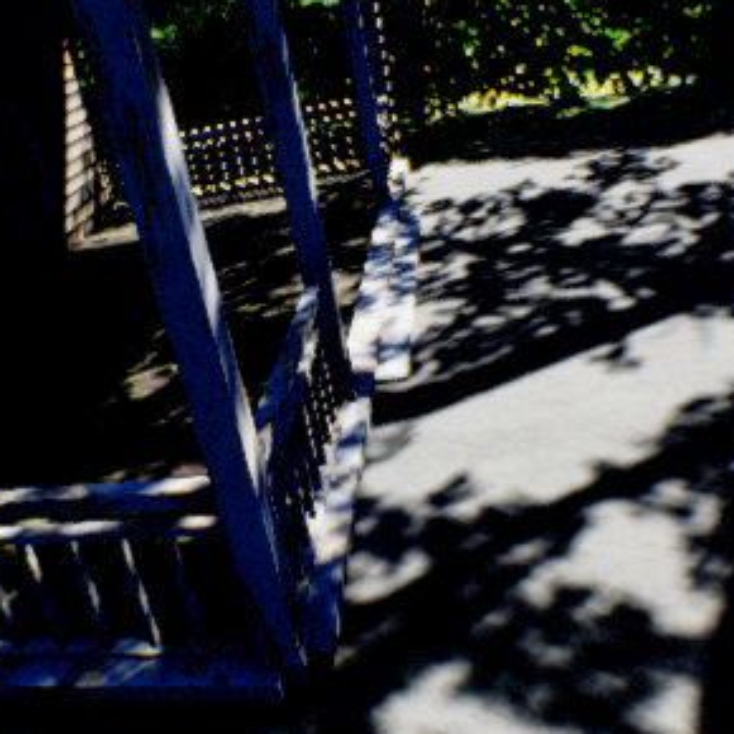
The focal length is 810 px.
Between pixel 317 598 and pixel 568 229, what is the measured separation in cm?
603

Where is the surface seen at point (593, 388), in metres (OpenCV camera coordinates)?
(1.56, 0.13, 6.10)

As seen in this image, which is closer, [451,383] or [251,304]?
[451,383]

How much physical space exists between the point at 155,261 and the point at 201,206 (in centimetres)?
1021

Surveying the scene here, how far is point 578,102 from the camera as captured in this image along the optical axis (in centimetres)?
1476

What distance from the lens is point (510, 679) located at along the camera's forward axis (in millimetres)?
3941

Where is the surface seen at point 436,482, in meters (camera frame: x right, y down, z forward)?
(0.41, 0.73, 5.37)

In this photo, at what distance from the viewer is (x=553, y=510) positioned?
4.97 meters

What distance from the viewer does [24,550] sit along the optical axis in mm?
3825

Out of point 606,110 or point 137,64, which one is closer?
point 137,64

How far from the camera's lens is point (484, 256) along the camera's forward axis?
8.80 metres

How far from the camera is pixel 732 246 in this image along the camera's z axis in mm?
7937

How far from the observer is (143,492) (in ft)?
11.7

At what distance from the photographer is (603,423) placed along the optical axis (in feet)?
18.6

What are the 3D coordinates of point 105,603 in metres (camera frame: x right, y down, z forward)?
(-1.53, 1.36, 4.58)

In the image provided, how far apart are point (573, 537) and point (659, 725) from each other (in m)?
1.21

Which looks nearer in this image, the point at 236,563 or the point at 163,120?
the point at 163,120

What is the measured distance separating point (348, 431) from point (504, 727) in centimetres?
239

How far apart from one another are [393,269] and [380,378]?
2410 millimetres

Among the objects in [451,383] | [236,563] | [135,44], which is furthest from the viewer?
[451,383]

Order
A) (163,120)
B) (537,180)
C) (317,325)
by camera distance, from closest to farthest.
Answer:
(163,120)
(317,325)
(537,180)

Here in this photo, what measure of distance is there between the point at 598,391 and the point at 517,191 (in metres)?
5.24

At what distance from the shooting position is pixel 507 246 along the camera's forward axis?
8.96m
